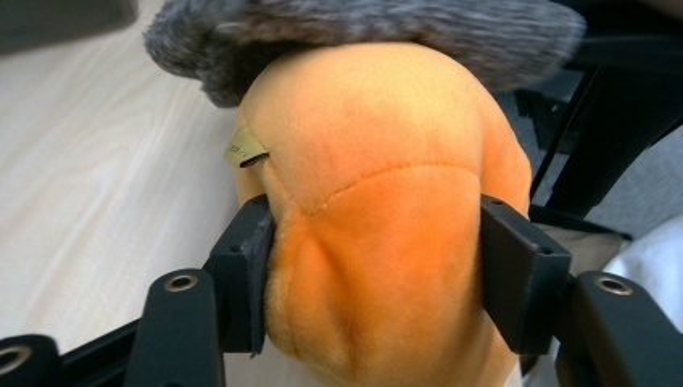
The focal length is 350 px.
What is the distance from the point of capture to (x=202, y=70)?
141 mm

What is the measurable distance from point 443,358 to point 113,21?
1.095 ft

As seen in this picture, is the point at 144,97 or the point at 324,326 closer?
the point at 324,326

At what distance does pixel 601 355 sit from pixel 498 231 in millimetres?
34

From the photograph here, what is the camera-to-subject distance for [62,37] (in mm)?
267

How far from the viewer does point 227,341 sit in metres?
0.076

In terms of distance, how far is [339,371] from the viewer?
7.8cm

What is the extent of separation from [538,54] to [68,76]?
0.954 feet

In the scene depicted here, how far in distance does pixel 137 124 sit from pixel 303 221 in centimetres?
19.4

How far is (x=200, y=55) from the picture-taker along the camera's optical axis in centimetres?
13.5

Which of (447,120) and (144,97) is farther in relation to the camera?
(144,97)

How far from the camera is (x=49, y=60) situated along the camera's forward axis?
25.1cm

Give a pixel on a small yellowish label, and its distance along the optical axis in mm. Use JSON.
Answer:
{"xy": [244, 149], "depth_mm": 93}

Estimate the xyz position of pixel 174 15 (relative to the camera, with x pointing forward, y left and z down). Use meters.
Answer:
(0.128, 0.061, -0.066)

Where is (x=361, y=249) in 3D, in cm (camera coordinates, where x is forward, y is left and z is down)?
(7.7, -0.4, 1.2)

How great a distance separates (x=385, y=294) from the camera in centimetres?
7.5

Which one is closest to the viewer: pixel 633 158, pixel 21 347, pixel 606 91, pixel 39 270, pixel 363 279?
pixel 21 347

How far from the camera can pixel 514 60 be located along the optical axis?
0.132 metres
